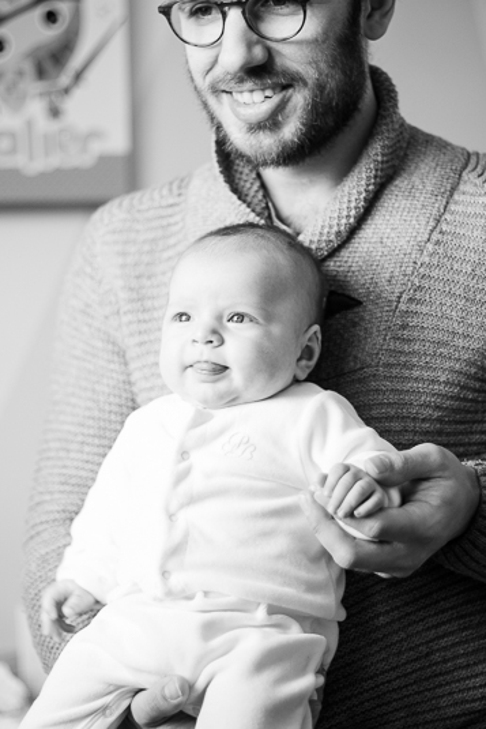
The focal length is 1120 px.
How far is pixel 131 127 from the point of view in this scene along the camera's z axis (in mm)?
2696

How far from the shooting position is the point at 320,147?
130 centimetres

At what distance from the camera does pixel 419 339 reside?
1258 mm

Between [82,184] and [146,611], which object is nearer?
[146,611]

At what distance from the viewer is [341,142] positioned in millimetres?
1332

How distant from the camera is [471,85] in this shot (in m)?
2.90

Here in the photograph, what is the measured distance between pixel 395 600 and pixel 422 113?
1894 millimetres

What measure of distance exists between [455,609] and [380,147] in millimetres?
536

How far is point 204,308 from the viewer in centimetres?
119

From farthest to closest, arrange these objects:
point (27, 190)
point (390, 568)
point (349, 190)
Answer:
point (27, 190), point (349, 190), point (390, 568)

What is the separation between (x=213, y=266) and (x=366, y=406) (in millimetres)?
237

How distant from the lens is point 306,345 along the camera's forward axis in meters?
1.22

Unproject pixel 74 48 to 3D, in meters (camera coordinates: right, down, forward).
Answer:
(-0.40, -0.75, 2.63)

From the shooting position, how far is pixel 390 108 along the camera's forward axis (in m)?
1.36

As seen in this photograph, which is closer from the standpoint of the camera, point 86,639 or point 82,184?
point 86,639

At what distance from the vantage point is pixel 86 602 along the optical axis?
1.21 metres

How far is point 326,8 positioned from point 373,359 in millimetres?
398

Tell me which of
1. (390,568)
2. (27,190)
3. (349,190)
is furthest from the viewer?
(27,190)

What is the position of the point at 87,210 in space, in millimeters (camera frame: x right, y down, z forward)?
(-375, -371, 2694)

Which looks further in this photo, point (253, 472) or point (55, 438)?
point (55, 438)

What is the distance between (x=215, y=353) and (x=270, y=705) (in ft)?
1.17

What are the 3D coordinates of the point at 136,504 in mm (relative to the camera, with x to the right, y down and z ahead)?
(-111, 147, 1183)

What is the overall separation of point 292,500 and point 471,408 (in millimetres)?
252
